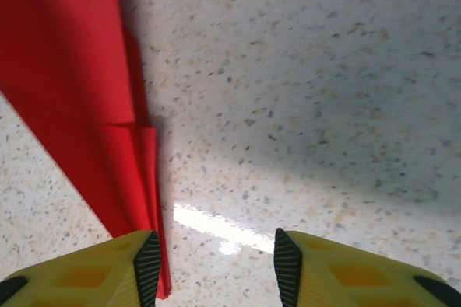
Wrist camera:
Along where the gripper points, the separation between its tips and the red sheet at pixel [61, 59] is 9.5 cm.
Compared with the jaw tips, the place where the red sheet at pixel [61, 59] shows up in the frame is higher.
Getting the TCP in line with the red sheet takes 8.3 cm left and 3.6 cm up.
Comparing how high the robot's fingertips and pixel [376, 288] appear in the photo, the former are higher.
